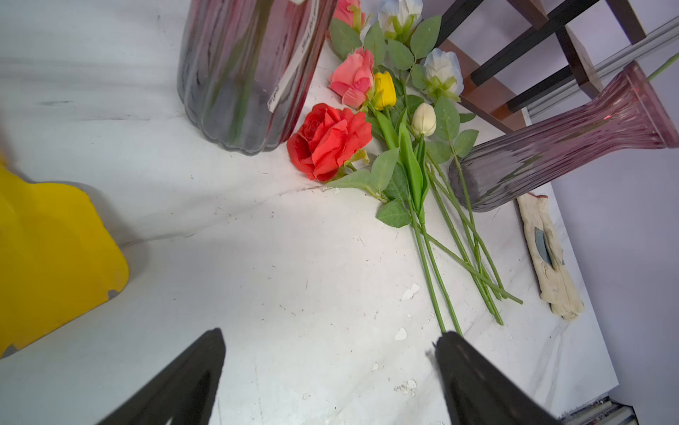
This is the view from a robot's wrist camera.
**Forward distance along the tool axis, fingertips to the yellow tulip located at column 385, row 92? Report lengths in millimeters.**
287

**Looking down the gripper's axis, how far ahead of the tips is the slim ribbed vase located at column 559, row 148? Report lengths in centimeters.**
23.5

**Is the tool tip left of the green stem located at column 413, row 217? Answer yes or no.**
Yes

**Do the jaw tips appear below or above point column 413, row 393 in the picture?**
Above

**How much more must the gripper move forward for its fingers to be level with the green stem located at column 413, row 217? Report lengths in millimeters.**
213

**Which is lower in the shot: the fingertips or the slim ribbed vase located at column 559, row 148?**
The fingertips

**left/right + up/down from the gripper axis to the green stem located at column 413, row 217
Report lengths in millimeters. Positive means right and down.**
[105, 62]

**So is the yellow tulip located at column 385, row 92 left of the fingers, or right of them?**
right

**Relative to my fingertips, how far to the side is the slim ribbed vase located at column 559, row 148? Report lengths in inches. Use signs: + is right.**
11.1

